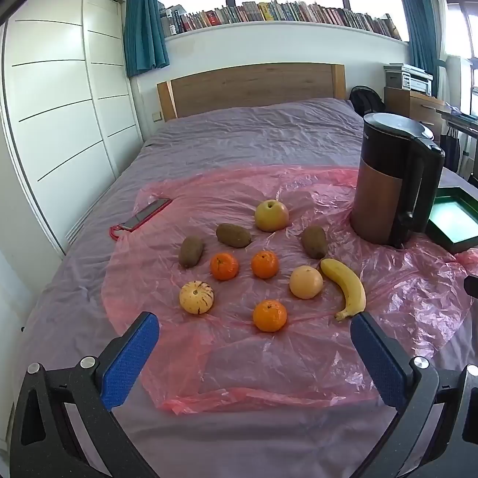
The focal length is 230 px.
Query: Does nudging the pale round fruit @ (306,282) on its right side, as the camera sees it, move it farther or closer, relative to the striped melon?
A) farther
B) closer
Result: B) closer
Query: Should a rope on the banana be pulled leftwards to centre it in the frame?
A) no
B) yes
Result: B) yes
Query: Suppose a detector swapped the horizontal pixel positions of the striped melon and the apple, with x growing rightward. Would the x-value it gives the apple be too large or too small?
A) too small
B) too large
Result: A) too small
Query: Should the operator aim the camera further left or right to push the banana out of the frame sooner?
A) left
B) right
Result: A) left
